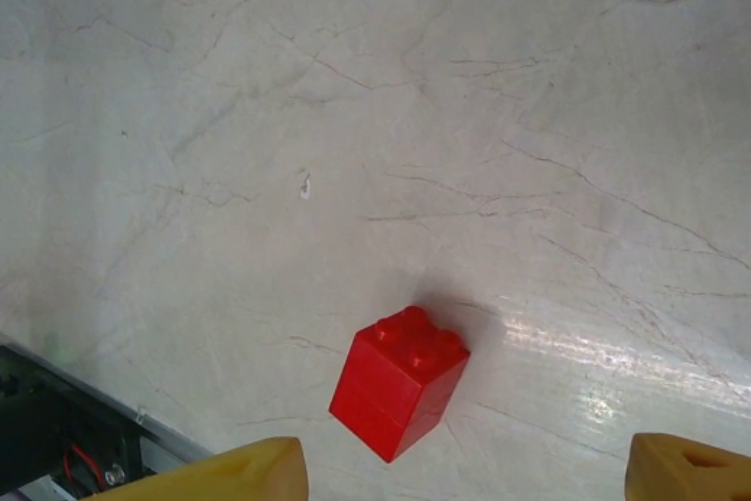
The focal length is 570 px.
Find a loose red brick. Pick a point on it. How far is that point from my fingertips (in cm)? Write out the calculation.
Where the fingertips would meet: at (464, 467), depth ~ 9.3 cm
Loose red brick: at (399, 381), depth ~ 19.0 cm
Ahead = object depth - fingertip depth = 19.0 - 9.3 = 9.7 cm
Right of the fingertips ~ -2.0 cm
Down from the fingertips ~ 0.8 cm
Distance = sqrt(ahead**2 + right**2 + down**2) = sqrt(9.7**2 + (-2.0)**2 + 0.8**2) = 9.9 cm
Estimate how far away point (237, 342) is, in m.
0.288
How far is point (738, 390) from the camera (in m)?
0.163
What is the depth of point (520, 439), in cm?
20.7
